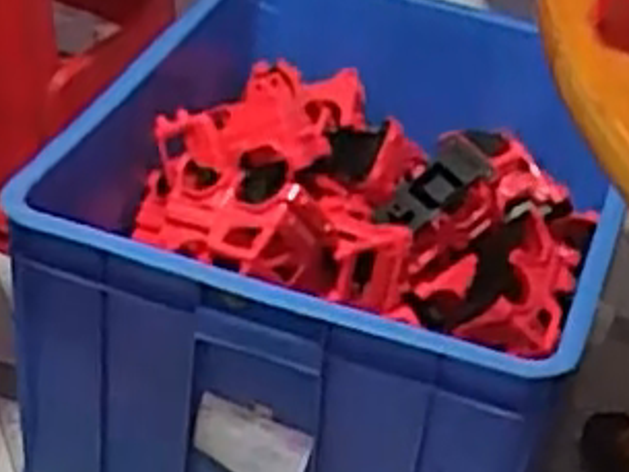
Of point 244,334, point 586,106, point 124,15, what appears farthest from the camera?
point 124,15

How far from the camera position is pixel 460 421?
3.376ft

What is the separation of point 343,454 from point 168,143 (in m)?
0.356

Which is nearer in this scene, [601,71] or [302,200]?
[601,71]

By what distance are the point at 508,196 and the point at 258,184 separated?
0.301 m

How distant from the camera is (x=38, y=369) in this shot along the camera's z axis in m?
1.189

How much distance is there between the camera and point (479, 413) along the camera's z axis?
1.017 metres

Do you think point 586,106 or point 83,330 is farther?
point 83,330

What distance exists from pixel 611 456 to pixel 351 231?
48.1 cm

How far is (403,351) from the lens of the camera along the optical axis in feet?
3.288

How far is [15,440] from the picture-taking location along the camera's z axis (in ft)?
4.190

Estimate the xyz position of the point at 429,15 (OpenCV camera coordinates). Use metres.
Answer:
(0.125, -0.238, 1.416)

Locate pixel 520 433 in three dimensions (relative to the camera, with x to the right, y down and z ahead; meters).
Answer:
(0.163, 0.156, 1.022)

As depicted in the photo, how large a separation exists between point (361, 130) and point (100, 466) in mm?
476

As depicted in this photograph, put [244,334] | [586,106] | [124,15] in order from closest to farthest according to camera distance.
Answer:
[586,106] → [244,334] → [124,15]

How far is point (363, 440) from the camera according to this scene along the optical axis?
1068 mm

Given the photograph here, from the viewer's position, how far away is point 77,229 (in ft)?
3.366

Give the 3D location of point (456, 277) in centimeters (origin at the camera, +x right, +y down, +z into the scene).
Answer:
(14.4, 4.2, 131.7)

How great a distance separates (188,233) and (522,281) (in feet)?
1.118

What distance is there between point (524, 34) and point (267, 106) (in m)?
0.429

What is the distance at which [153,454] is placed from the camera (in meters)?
1.181

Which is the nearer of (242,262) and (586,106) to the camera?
(586,106)

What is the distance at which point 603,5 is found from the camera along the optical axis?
565 millimetres
